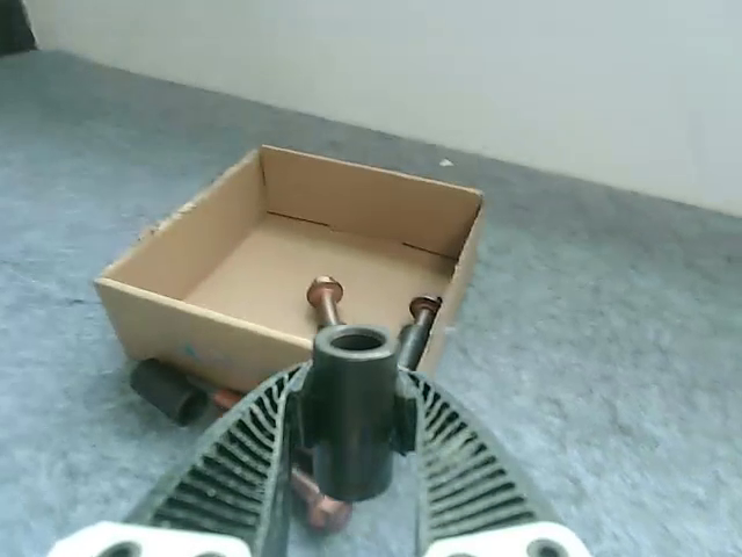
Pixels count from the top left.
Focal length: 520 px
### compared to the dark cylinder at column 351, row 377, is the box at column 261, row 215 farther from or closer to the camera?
farther

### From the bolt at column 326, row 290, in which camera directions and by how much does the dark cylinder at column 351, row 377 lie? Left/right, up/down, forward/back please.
right 26 millimeters, down 13 millimeters, back 190 millimeters

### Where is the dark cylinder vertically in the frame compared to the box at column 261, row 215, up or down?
down

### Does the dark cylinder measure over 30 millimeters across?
no

